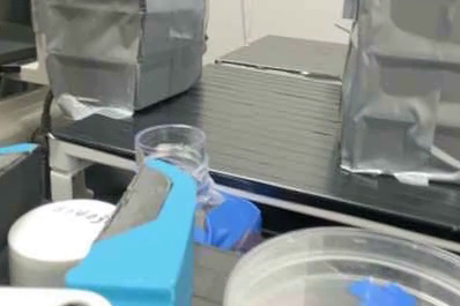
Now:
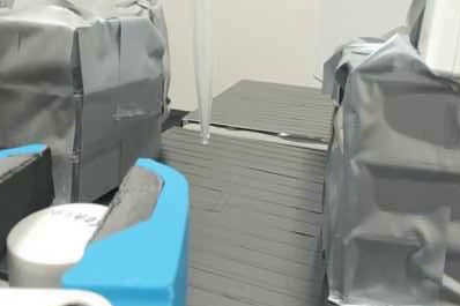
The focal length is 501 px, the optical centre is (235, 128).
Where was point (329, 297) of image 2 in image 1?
[342, 165]
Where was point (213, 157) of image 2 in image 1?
[245, 85]
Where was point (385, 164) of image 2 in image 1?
[390, 55]
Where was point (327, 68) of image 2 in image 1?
out of view
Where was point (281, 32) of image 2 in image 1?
out of view
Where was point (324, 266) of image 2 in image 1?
[339, 151]
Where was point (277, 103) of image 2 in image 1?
[301, 52]
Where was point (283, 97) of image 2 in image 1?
[306, 48]
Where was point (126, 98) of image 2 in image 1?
[177, 22]
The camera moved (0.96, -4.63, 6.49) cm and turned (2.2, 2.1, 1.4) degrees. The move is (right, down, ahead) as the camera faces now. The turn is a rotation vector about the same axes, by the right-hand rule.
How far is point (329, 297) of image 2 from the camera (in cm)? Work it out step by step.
In image 1: (342, 165)
Lens distortion: small
Without the rotation = (342, 165) rotated by (-2.2, -2.1, -1.4) degrees = (324, 182)
Disparity in y = 182 − 297 = -115 px
Pixels from centre = 182 − 128 = 54 px
Depth = (focal length × move down − pixels from centre × move ahead) / disparity = (501 × (-4.63) − 54 × 6.49) / (-115) = (-2319.63 − 350.46) / (-115) = -2670.09 / (-115) = 23.2 cm
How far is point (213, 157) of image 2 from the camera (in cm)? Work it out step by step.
In image 1: (245, 85)
Lens distortion: small
Without the rotation = (245, 85) rotated by (-2.2, -2.1, -1.4) degrees = (226, 104)
Disparity in y = 104 − 157 = -53 px
Pixels from centre = 104 − 128 = -24 px
Depth = (focal length × move down − pixels from centre × move ahead) / disparity = (501 × (-4.63) − (-24) × 6.49) / (-53) = (-2319.63 − (-155.76)) / (-53) = -2163.87 / (-53) = 40.8 cm
